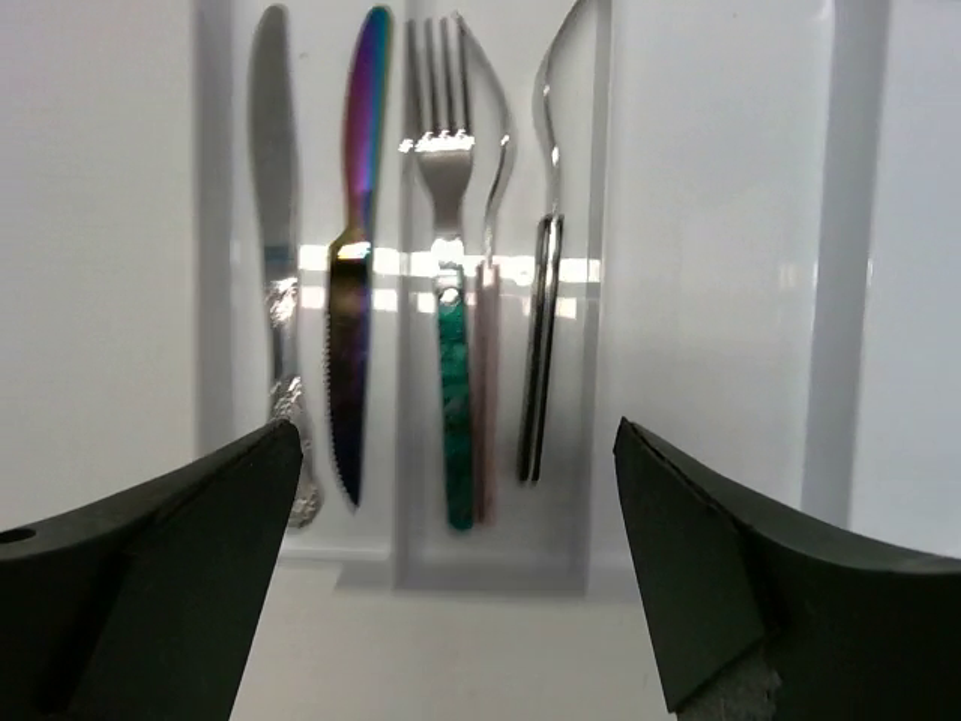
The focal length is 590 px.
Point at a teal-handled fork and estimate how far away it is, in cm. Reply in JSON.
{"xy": [448, 301], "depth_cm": 26.3}
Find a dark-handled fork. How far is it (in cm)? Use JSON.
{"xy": [541, 332], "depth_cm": 26.5}
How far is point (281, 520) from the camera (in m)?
0.134
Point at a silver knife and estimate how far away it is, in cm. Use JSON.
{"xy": [274, 226], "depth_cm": 26.4}
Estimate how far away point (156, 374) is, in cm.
27.2
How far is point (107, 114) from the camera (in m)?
0.264
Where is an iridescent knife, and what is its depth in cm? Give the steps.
Pixel: (353, 301)
Edge pixels: (331, 255), (370, 257)
Size in pixels = √((370 − 331)² + (257 − 255)²) = 39 px
Actual size ≈ 1.8 cm
Depth = focal length × actual size ÷ size in pixels = 590 × 1.8 ÷ 39 = 27.2 cm
